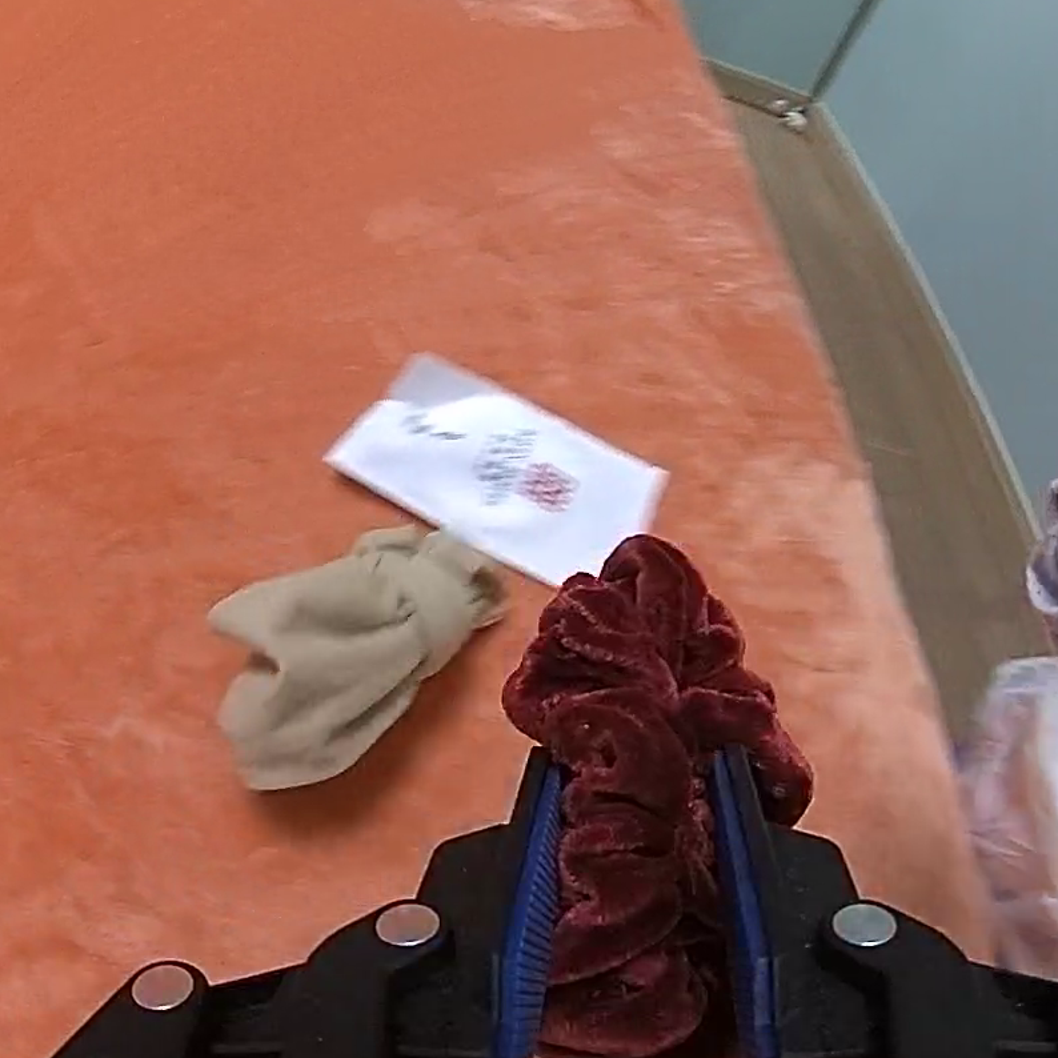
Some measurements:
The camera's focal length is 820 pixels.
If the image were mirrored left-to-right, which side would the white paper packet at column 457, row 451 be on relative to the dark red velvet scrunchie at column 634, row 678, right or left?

right

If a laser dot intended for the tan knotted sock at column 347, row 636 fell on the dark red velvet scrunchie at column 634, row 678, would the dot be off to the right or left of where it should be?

right

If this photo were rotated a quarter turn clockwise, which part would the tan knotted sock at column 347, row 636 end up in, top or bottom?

top

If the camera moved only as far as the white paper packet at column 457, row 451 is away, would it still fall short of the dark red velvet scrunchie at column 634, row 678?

no

